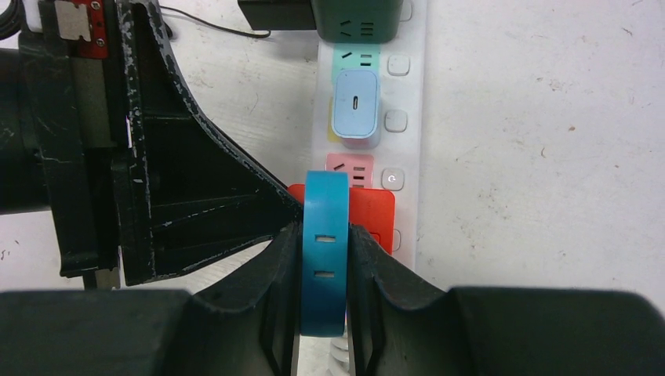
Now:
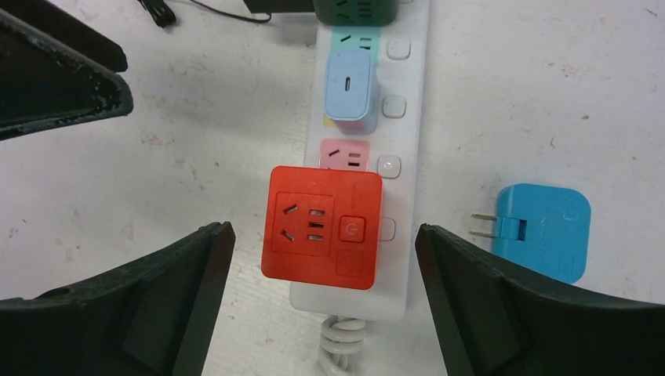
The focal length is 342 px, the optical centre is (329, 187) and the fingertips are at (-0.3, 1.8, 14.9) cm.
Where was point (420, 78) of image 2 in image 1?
[420, 94]
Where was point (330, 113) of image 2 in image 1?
[339, 131]
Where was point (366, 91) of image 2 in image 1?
[374, 110]
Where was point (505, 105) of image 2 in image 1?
[498, 118]
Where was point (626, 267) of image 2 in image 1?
[613, 268]
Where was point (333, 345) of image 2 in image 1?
[343, 353]
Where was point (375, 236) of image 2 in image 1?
[389, 249]
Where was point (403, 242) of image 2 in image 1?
[409, 251]
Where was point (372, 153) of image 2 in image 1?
[376, 167]
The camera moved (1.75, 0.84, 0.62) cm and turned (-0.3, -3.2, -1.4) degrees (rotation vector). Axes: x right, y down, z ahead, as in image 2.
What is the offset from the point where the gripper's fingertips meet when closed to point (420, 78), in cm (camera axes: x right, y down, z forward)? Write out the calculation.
In image 1: (420, 94)
Lens distortion: small
With the camera's turn undone = (420, 94) rotated by (0.3, 3.2, 1.4) degrees = (443, 93)
Shift in x = 443 − 420 = 23 px
Pixels from centre = 443 − 329 = 114 px
Depth = (focal length × move right − pixels from centre × move ahead) / shift = (342 × 1.75 − 114 × 0.62) / 23 = (598.5 − 70.68) / 23 = 527.82 / 23 = 22.9 cm
Right of the camera = (x − centre x) × depth / focal length = (420 − 329) × 22.9 / 342 = 6.1 cm
Down from the camera = (y − centre y) × depth / focal length = (78 − 187) × 22.9 / 342 = -7.3 cm
From the fingertips = (right, down, depth) − fingertips = (6.1, -7.3, 22.9) − (-0.3, 1.8, 14.9) = (6.4, -9.1, 8.0) cm
Is that point where the fingertips would close? no
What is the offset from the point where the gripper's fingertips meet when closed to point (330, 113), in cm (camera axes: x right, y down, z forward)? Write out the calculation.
In image 1: (339, 131)
Lens distortion: small
With the camera's turn undone = (339, 131) rotated by (0.3, 3.2, 1.4) degrees = (360, 129)
Shift in x = 360 − 330 = 30 px
Pixels from centre = 360 − 329 = 31 px
Depth = (focal length × move right − pixels from centre × move ahead) / shift = (342 × 1.75 − 31 × 0.62) / 30 = (598.5 − 19.22) / 30 = 579.28 / 30 = 19.3 cm
Right of the camera = (x − centre x) × depth / focal length = (330 − 329) × 19.3 / 342 = 0.1 cm
Down from the camera = (y − centre y) × depth / focal length = (113 − 187) × 19.3 / 342 = -4.2 cm
From the fingertips = (right, down, depth) − fingertips = (0.1, -4.2, 19.3) − (-0.3, 1.8, 14.9) = (0.4, -6.0, 4.4) cm
Is that point where the fingertips would close? no
